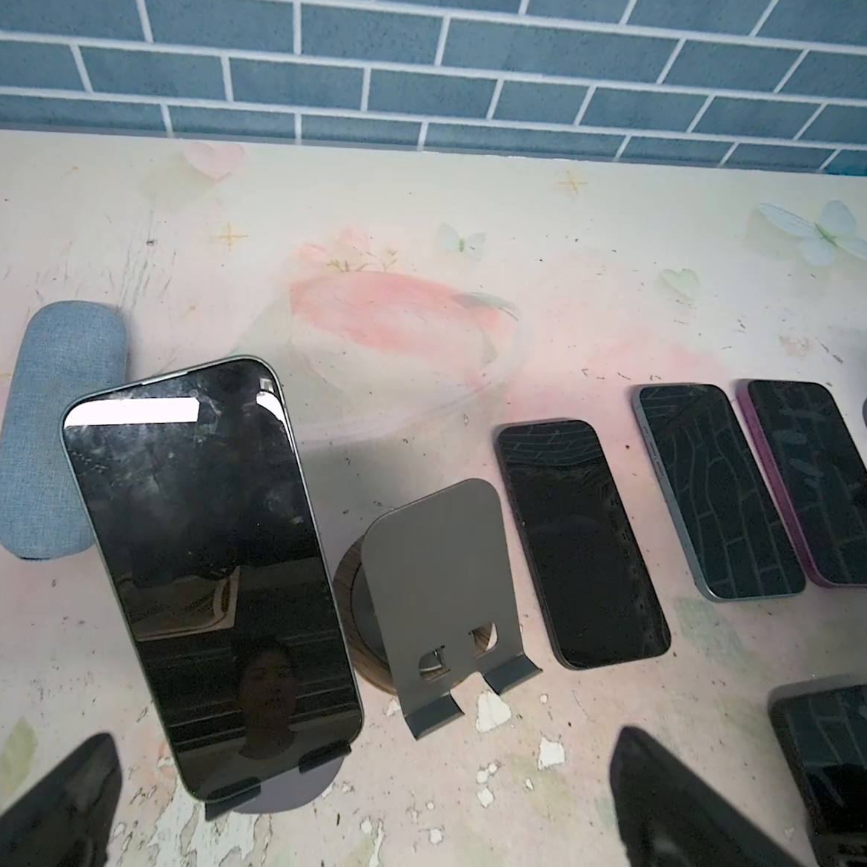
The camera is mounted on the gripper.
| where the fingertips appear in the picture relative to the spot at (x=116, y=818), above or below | above |
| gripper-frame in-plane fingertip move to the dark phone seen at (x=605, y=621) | 147 millimeters to the right, then 121 millimeters down |
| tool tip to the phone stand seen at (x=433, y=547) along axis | 115 millimeters |
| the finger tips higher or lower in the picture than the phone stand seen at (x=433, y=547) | lower |
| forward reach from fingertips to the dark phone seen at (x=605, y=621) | 161 millimeters |
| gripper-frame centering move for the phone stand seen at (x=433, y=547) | 33 millimeters to the right, then 38 millimeters down |
